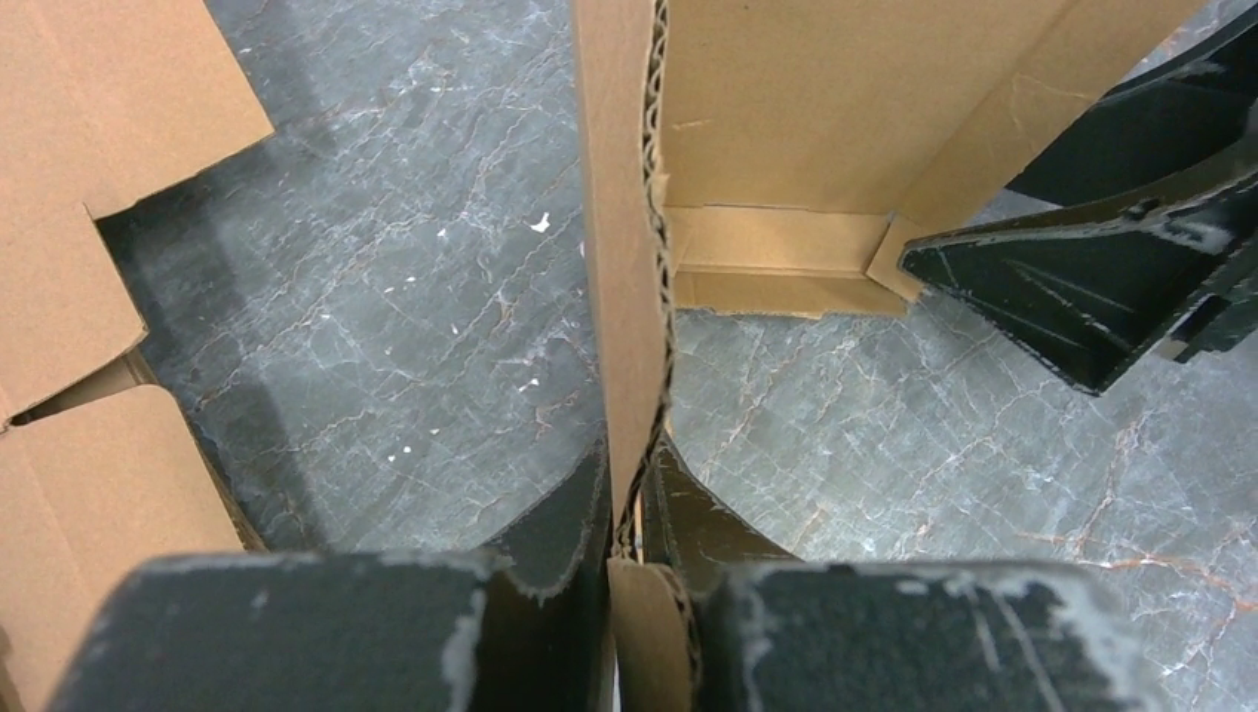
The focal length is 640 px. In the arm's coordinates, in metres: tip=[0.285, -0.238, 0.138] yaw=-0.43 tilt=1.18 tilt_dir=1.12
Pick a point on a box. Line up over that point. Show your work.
Box: at (132, 110)
Spot straight below the gripper: (630, 437)
Error right in the picture ~ -0.189 m
Error up in the picture ~ 0.138 m
Picture right, in the arm's axes = (cos(yaw), sin(yaw)) = (cos(-0.43), sin(-0.43)) = (0.909, -0.417)
Picture up, in the arm's axes = (-sin(yaw), cos(yaw)) = (0.417, 0.909)
Move = error right * picture right + error up * picture up = -0.189 * (0.909, -0.417) + 0.138 * (0.417, 0.909) = (-0.114, 0.204) m
New position = tip + move = (0.285, -0.238) + (-0.114, 0.204) = (0.171, -0.034) m
Distance to move = sqrt((-0.114)**2 + 0.204**2) = 0.234 m
Lined up already (within 0.02 m)? 0.234 >= 0.02, so no
